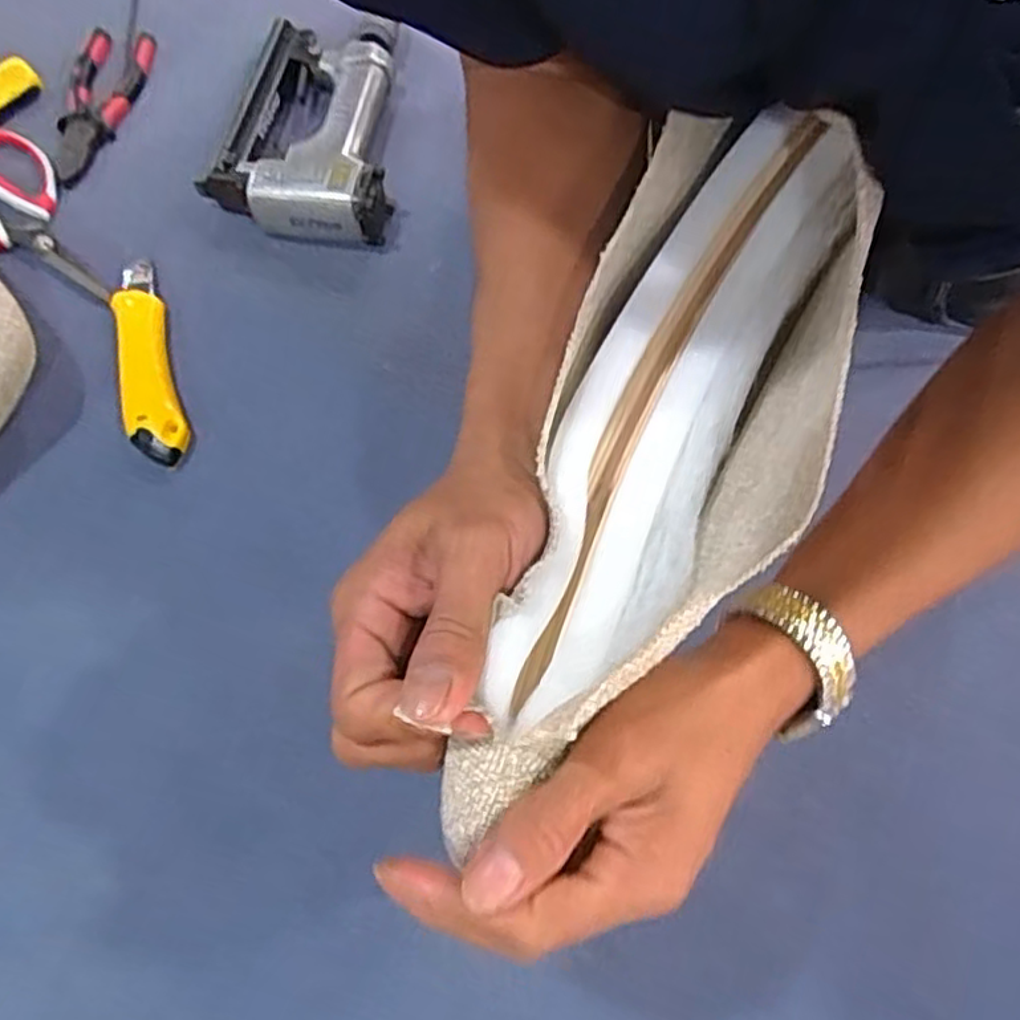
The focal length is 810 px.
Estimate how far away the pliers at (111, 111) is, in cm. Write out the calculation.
Edges: (142, 31), (62, 189)
True size parallel to the image plane ≈ 13.7 cm
Size in pixels = √((142 - 62)² + (189 - 31)²) = 177 px
Distance from the camera = focal length · true size / size in pixels = 810 · 13.7 / 177 = 62.7 cm
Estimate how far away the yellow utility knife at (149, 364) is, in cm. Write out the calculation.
Edges: (127, 266), (168, 467)
True size parallel to the image plane ≈ 13.9 cm
Size in pixels = √((168 - 127)² + (467 - 266)²) = 205 px
Distance from the camera = focal length · true size / size in pixels = 810 · 13.9 / 205 = 54.9 cm
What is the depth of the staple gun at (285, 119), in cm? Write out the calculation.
Edges: (288, 20), (288, 239)
True size parallel to the image plane ≈ 16.5 cm
Size in pixels = 239 - 20 = 219 px
Distance from the camera = focal length · true size / size in pixels = 810 · 16.5 / 219 = 61.0 cm
